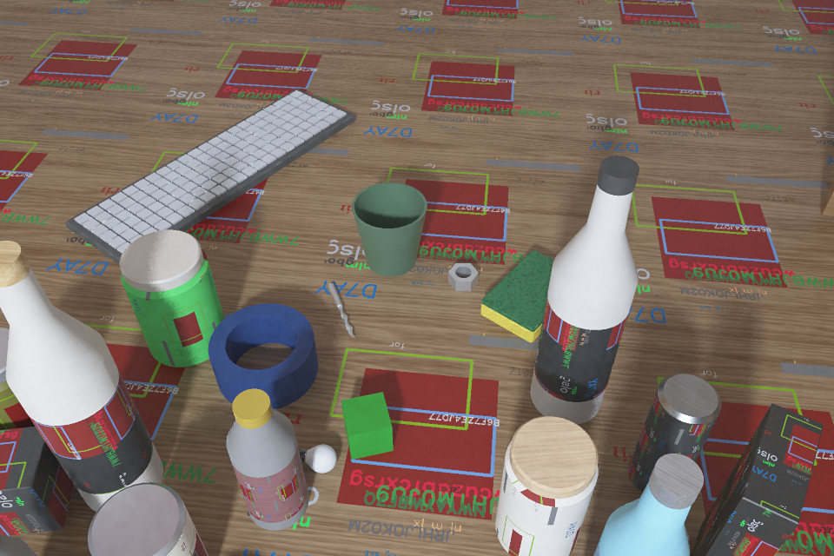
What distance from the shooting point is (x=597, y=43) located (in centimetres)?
134.3

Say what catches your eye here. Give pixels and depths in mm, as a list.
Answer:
- bottle (267, 462): 598 mm

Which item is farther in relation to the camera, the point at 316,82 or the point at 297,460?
the point at 316,82

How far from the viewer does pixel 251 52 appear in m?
1.32

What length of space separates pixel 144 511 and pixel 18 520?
17.2 cm

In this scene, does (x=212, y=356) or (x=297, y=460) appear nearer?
(x=297, y=460)

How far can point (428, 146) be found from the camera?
43.81 inches

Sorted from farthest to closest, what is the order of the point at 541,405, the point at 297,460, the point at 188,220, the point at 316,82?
the point at 316,82, the point at 188,220, the point at 541,405, the point at 297,460

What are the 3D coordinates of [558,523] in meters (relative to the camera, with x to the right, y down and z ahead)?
(0.114, 0.198, 0.588)

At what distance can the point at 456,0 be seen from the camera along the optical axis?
147.5cm

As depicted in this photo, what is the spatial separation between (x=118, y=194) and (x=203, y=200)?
0.12 meters

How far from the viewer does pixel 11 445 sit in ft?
2.14

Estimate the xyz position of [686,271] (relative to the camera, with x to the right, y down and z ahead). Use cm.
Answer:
(34.0, -0.8, 91.8)

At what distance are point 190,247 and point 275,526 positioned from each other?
0.961 ft

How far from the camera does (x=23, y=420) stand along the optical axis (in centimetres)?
68.9

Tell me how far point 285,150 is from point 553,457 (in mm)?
675

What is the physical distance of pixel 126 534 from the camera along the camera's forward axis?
1.832 ft

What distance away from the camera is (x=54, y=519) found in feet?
2.17
